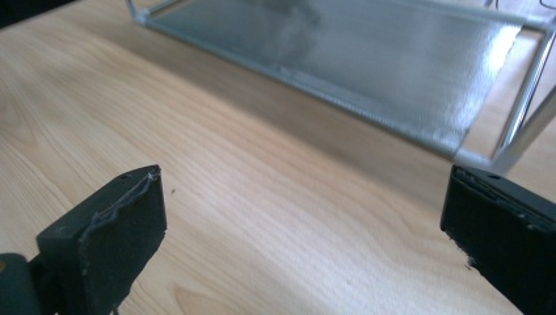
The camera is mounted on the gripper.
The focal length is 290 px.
lens-to-spot at (x=366, y=78) distance ... 29.8 cm
farther one between the spot at (x=391, y=204) and the spot at (x=286, y=103) ... The spot at (x=286, y=103)
depth of the spot at (x=422, y=64) ... 30.6 cm
spatial distance the spot at (x=276, y=141) to the spot at (x=422, y=64) ... 18.8 cm
the spot at (x=138, y=185) ↔ the spot at (x=366, y=78) distance ... 27.4 cm
the spot at (x=138, y=185) camera distance ... 7.4 cm
distance from camera to the spot at (x=206, y=180) ... 23.0 cm
viewer distance to the spot at (x=276, y=141) ... 25.2 cm
